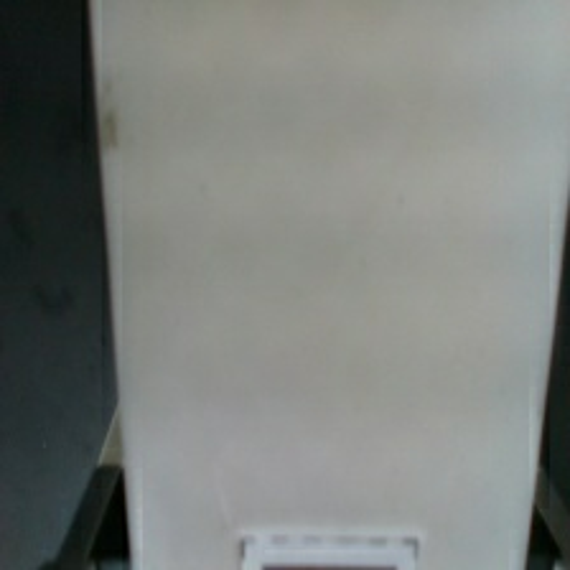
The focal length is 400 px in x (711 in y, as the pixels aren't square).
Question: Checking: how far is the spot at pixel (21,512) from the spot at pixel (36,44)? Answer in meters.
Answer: 0.163

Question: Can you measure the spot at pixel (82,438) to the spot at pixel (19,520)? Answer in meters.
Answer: 0.055

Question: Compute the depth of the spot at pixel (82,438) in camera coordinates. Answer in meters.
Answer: 0.247

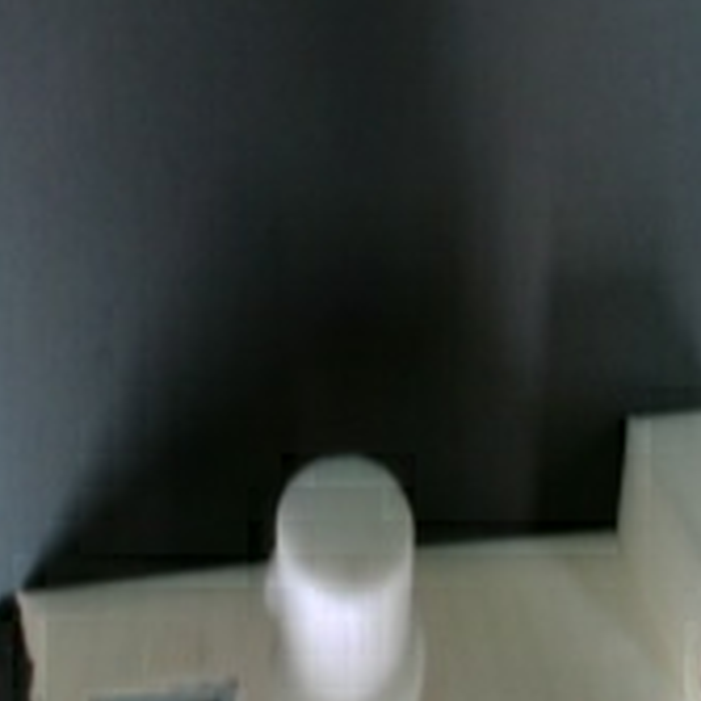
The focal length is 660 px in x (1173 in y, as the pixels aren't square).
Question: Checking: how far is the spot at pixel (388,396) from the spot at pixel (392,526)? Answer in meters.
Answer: 0.036

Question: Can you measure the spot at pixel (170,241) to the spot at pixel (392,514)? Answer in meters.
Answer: 0.049

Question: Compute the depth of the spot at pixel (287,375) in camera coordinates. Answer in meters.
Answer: 0.125

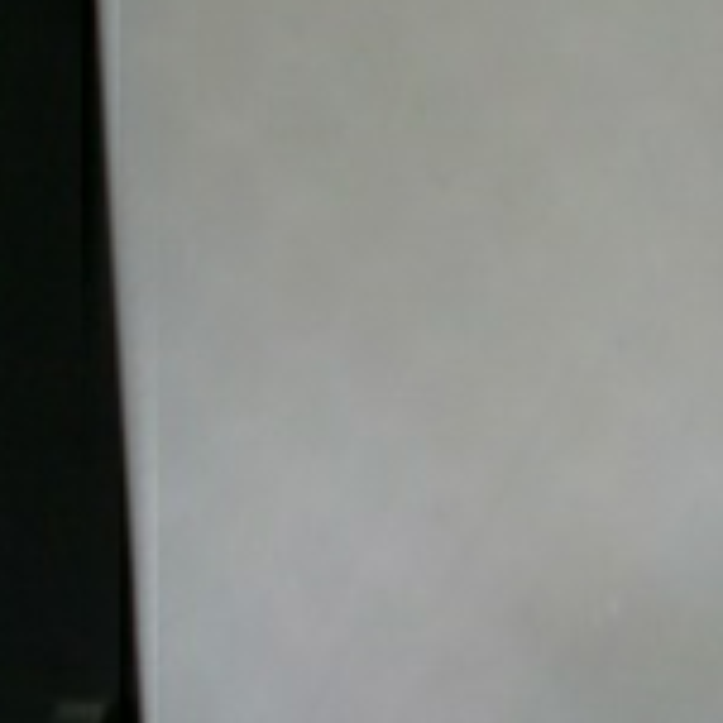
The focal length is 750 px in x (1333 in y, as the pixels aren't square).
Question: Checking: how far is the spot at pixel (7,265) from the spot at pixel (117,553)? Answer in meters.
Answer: 0.058

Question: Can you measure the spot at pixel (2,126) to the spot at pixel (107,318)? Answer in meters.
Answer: 0.041

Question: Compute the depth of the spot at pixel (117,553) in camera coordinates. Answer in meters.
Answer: 0.244

